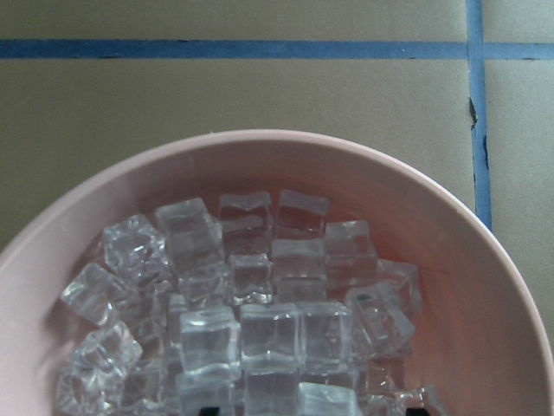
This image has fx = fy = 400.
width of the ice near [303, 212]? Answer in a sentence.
That'd be about 2.2 cm.
